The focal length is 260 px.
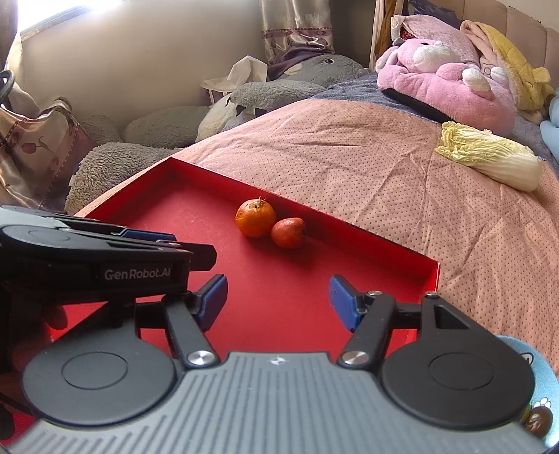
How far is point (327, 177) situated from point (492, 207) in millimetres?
249

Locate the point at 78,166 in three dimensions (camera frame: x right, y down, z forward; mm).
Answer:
(-583, -154, 583)

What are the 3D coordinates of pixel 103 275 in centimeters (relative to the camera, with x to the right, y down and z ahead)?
(-6.1, 1.9, 7.4)

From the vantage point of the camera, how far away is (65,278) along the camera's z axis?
62 mm

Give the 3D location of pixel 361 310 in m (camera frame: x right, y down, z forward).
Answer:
(0.032, 0.035, 0.093)

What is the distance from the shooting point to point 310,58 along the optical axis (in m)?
1.157

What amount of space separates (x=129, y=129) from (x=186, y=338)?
1086 mm

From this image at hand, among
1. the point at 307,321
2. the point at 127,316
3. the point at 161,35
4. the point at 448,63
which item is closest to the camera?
the point at 127,316

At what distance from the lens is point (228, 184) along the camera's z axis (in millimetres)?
282

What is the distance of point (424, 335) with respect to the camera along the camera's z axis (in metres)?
0.061

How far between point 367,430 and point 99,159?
82.4 cm

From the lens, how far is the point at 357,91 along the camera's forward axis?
623 millimetres

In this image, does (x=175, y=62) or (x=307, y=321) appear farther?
(x=175, y=62)

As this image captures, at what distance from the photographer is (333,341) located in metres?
0.181

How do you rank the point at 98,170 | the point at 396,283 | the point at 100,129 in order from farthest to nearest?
1. the point at 100,129
2. the point at 98,170
3. the point at 396,283

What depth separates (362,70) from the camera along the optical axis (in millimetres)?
1108

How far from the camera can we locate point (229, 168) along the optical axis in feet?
1.135

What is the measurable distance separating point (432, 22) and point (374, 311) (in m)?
1.362

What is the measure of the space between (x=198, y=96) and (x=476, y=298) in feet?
4.546

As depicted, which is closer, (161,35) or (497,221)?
(497,221)

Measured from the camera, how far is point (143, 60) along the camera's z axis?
0.901 m

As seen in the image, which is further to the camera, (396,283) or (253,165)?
(253,165)
